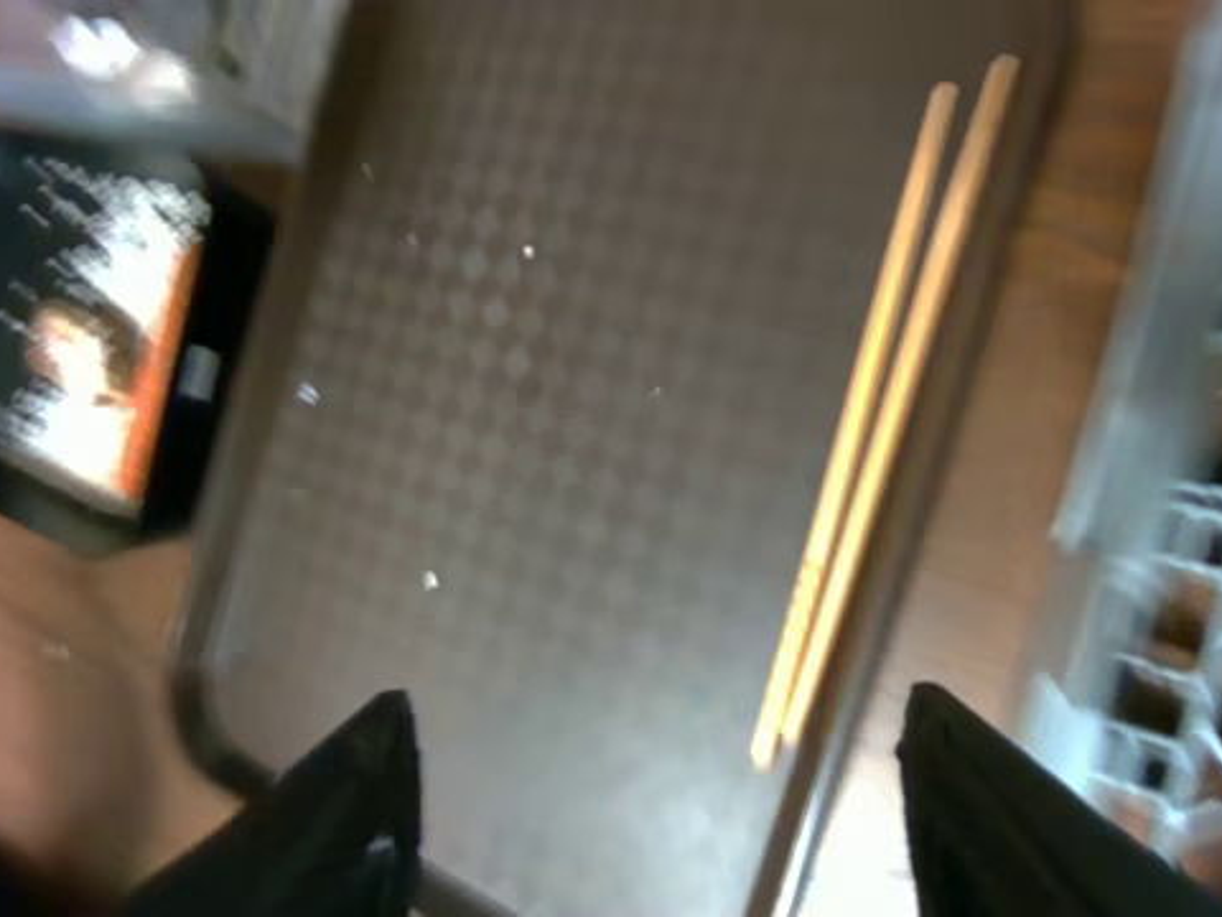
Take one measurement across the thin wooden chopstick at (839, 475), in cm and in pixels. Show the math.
True size ≈ 24.3 cm
Edge pixels: (758, 765), (948, 85)
Apparent size = √((948 - 758)² + (765 - 85)²) = 706 px
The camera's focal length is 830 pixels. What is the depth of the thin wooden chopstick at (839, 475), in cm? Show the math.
Distance = focal length · true size / apparent size = 830 · 24.3 / 706 = 28.6 cm
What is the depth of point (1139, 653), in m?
0.247
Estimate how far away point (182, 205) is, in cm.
41.2
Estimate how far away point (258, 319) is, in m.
0.376
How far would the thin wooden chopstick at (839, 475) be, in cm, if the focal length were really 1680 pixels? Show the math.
Distance = focal length · true size / apparent size = 1680 · 24.3 / 706 = 57.8 cm
